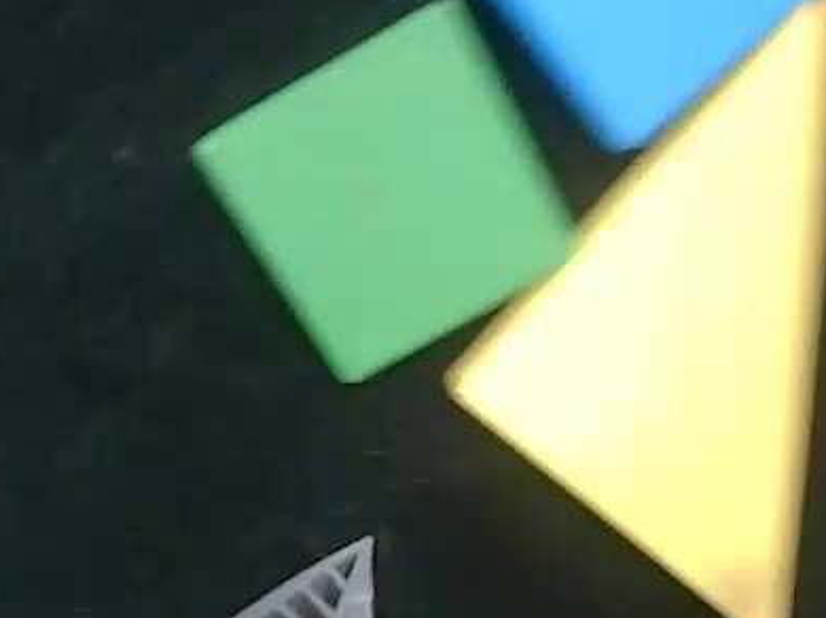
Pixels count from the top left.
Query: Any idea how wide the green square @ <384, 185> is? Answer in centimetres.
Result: 3.9 cm
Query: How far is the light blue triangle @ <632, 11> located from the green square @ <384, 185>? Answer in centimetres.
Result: 3.9 cm
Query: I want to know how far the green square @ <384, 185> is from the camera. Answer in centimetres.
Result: 12.1 cm
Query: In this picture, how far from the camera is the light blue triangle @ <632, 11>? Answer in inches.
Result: 4.8 in
